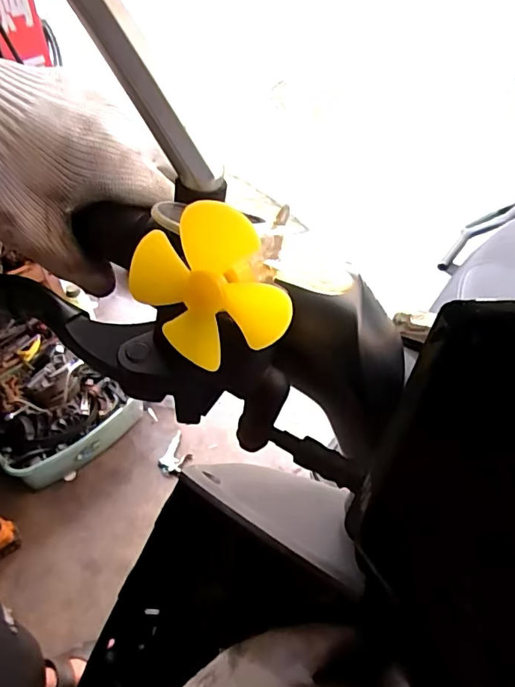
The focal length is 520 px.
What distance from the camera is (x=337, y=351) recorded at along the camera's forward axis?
22.9 centimetres

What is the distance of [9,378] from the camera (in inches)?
57.63

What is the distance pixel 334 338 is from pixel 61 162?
0.495 feet

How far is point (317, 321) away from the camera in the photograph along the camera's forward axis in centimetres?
23.2

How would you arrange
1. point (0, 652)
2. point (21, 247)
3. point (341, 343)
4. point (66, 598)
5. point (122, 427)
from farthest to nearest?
1. point (122, 427)
2. point (66, 598)
3. point (0, 652)
4. point (21, 247)
5. point (341, 343)

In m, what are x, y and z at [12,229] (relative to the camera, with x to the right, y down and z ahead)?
(-0.121, -0.056, 0.249)

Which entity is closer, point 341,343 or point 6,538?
point 341,343

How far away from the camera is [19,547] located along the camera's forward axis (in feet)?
4.43

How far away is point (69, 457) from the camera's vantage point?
1.41 metres

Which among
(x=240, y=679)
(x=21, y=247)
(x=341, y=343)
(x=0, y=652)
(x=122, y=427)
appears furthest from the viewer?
(x=122, y=427)

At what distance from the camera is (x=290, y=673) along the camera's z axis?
11.48 inches

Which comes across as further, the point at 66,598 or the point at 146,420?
the point at 146,420

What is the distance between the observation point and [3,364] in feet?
5.14

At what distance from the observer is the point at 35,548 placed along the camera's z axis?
4.471ft

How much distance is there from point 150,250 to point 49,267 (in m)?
0.13

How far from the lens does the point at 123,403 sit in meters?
1.47

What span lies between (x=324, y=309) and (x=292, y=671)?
0.21 meters

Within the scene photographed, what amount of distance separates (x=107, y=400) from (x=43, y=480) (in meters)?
0.28

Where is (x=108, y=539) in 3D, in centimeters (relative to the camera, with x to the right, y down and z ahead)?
(-40.1, 52.2, 138.2)

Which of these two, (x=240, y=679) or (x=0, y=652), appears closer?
(x=240, y=679)

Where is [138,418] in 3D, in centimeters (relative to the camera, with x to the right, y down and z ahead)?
(-36.4, 22.7, 157.1)

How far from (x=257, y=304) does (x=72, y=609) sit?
136.8 cm

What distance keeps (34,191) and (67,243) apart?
3.1cm
